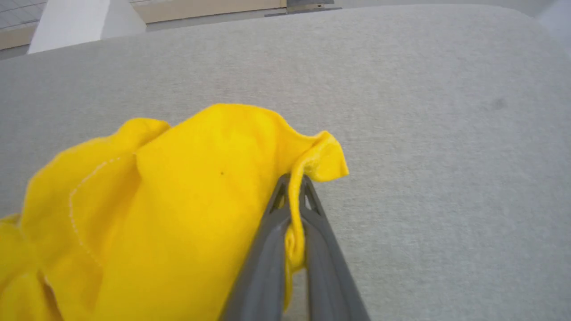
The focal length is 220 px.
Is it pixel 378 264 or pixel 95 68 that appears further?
pixel 95 68

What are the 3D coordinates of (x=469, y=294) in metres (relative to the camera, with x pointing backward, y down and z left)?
(-0.146, 0.094, -0.128)

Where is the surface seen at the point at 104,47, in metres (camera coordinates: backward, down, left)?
(-0.241, -0.126, 0.206)

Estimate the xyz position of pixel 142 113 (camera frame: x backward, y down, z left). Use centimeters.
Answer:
(-19.9, -4.1, 13.2)

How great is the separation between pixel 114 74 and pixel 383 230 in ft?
0.95

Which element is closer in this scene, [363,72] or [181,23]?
[363,72]

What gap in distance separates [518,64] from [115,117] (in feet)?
1.31

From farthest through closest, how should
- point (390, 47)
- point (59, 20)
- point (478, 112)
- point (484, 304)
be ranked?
1. point (59, 20)
2. point (390, 47)
3. point (478, 112)
4. point (484, 304)

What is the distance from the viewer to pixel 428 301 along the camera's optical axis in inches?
5.71

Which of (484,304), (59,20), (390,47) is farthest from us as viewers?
(59,20)

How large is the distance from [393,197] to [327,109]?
0.09m

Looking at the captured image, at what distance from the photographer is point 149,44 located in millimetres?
237

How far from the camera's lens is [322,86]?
7.96 inches

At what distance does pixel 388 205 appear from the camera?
0.17 m

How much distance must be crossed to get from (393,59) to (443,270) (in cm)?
18.7

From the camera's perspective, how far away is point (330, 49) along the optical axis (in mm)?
220

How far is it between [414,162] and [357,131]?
5.1cm

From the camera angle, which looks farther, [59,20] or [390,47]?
[59,20]

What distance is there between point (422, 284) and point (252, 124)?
0.520 feet

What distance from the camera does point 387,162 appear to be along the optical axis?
0.17 m

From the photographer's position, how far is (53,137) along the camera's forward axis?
0.19 metres

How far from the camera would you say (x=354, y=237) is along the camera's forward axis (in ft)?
0.52

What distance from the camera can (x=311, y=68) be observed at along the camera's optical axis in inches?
8.29
